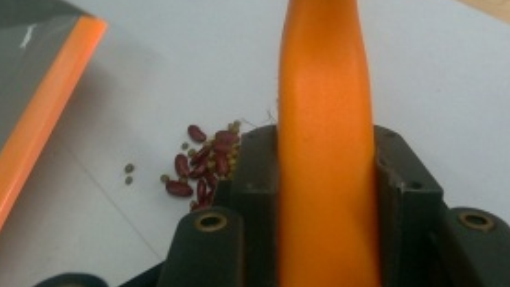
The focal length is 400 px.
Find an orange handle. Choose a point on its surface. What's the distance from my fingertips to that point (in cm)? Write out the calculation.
Where the fingertips would meet: at (314, 159), depth ≈ 11.2 cm
Orange handle: at (328, 223), depth ≈ 8.3 cm
Forward = object depth − fingertip depth = 8.3 − 11.2 = -2.9 cm
Right of the fingertips ≈ 0.1 cm
Down from the fingertips ≈ 1.2 cm
Total distance = √(forward² + right² + down²) = √((-2.9)² + 0.1² + 1.2²) = 3.1 cm
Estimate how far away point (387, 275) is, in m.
0.080
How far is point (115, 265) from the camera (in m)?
0.206
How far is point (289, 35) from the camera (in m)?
0.102
